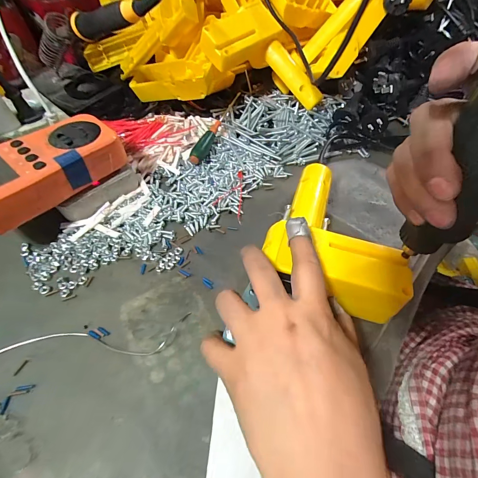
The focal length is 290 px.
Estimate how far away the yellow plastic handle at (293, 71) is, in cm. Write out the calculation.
Edges: (267, 48), (315, 106)
True size parallel to the image plane ≈ 9.8 cm
Apparent size = sqrt((315 - 267)^2 + (106 - 48)^2) = 75 px
Distance = focal length * true size / apparent size = 290 * 9.8 / 75 = 37.9 cm
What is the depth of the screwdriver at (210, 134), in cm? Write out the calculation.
Edges: (240, 93), (188, 160)
True size parallel to the image plane ≈ 10.8 cm
Apparent size = sqrt((240 - 188)^2 + (160 - 93)^2) = 85 px
Distance = focal length * true size / apparent size = 290 * 10.8 / 85 = 36.8 cm
